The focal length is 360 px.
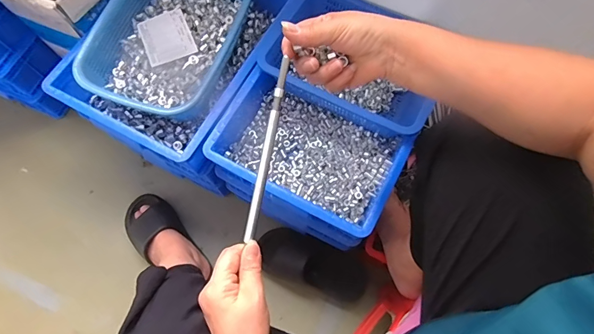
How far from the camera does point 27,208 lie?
890 mm

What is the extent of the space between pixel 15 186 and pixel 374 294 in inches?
35.79

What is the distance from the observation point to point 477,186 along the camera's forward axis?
0.422 m

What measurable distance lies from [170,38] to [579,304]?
700 millimetres

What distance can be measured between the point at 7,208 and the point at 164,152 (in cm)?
58.0

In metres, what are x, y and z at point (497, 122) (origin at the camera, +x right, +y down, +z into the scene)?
(0.194, -0.043, 0.349)

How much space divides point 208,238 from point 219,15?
511 millimetres

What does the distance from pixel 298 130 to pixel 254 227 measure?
35.1cm

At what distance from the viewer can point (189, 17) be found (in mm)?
719

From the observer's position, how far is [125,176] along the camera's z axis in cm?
91.8

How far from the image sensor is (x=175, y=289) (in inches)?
20.28

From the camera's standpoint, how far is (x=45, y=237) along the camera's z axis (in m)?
0.868

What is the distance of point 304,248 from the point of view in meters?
0.804

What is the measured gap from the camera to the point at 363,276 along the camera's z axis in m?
0.821

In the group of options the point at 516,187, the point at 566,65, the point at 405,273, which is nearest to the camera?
the point at 566,65

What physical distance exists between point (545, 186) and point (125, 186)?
2.834 feet

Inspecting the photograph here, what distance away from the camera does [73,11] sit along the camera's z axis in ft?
2.076

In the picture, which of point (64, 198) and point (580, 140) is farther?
point (64, 198)

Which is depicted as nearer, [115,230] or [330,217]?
[330,217]

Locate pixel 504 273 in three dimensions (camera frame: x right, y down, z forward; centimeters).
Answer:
(25.7, 13.1, 45.6)

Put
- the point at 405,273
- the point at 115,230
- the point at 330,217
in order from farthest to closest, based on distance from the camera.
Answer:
the point at 115,230
the point at 405,273
the point at 330,217

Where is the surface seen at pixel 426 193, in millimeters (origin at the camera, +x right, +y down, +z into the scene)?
(164, 33, 461)

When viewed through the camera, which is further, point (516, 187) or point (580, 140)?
point (516, 187)
